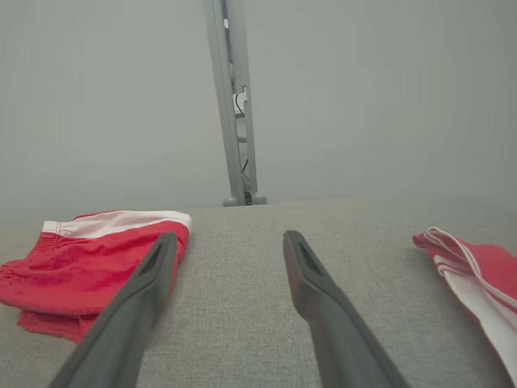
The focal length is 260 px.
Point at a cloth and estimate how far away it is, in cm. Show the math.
Location: (62, 283)
Opposite edges: (21, 309), (163, 211)
Size in the image = sqrt((163 - 21)^2 + (309 - 211)^2) = 173 px
Physical size ≈ 15.7 cm
Distance = focal length * physical size / size in the image = 260 * 15.7 / 173 = 23.6 cm
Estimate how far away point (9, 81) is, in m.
0.581
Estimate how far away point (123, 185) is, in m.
0.697
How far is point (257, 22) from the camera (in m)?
0.514
